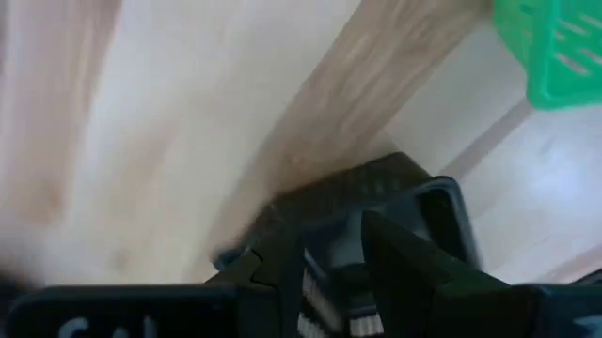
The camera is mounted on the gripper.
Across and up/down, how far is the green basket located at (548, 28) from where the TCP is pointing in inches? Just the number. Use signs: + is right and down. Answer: 2.2, -2.5
